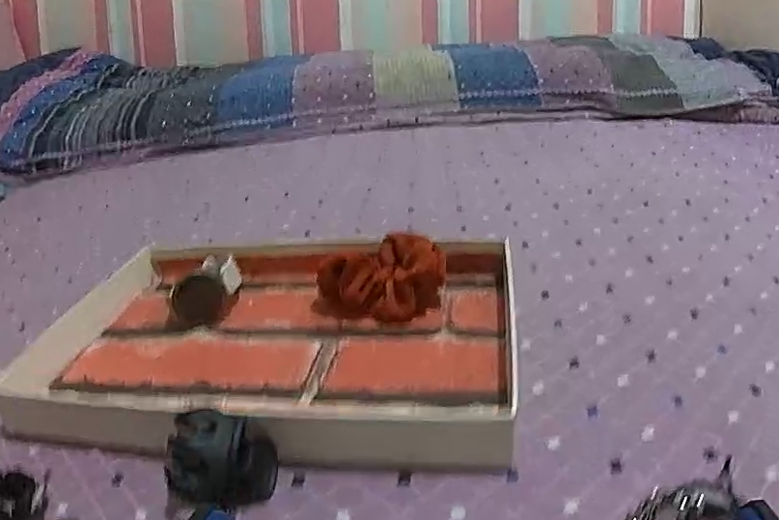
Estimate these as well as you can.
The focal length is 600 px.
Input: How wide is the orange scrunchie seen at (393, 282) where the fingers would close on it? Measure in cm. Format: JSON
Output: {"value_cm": 9.6}
